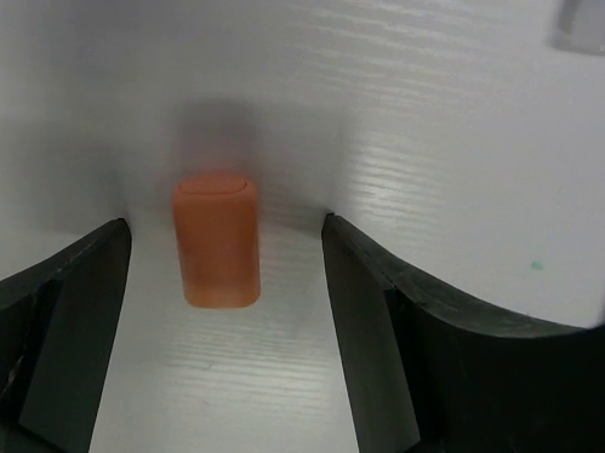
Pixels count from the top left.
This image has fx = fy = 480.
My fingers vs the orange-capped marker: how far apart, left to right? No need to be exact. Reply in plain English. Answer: 3 mm left.
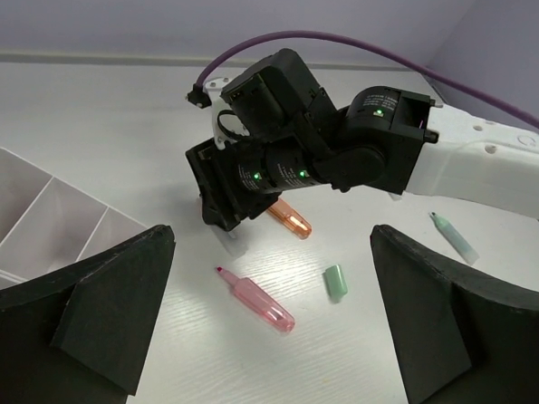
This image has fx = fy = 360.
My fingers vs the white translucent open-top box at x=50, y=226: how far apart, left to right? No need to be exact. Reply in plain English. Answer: 225 mm left.
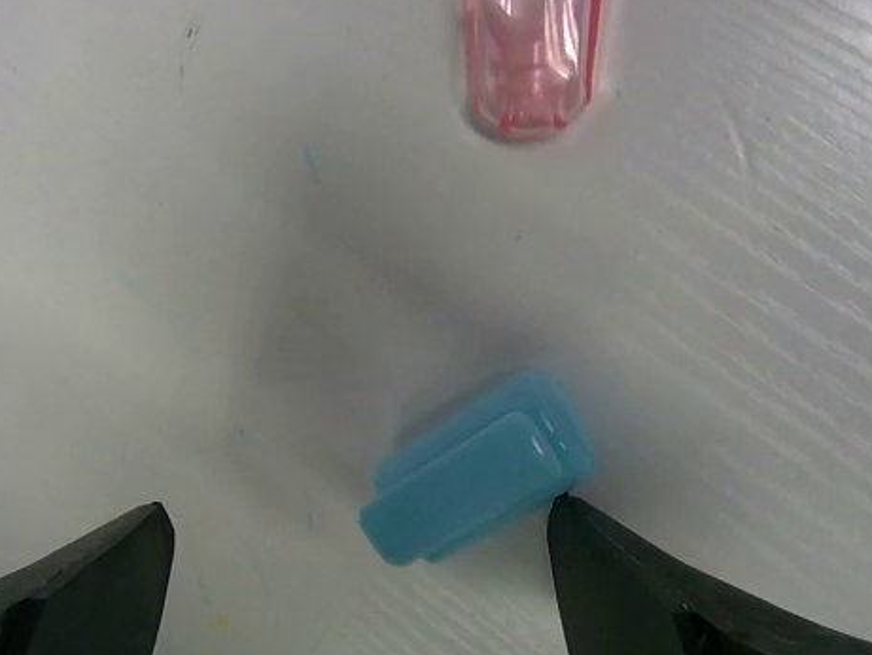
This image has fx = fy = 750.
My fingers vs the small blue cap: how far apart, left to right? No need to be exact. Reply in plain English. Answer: 30 mm right.
